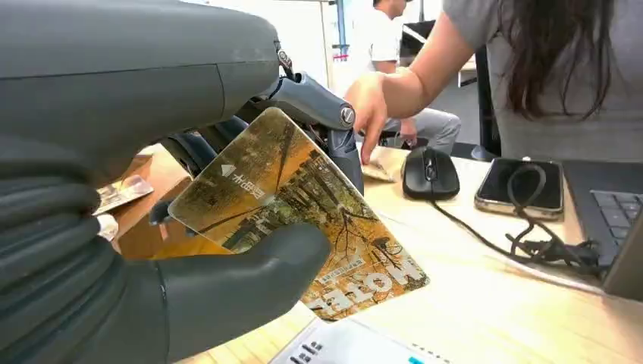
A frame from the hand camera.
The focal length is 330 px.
1. From this vantage point, how far off is the spot at <468, 76> in metres? Leave out the unit.
2.04
2. From this vantage point, how far off is the spot at <440, 120> in metres? Leave out the unit.
1.59
3. From this vantage point, how far off is the spot at <390, 61> in metres? Leave out the unit.
1.56
4. Quick check: how far is the spot at <390, 61> from the spot at <468, 76> in metres? Leave out the unit.
0.76
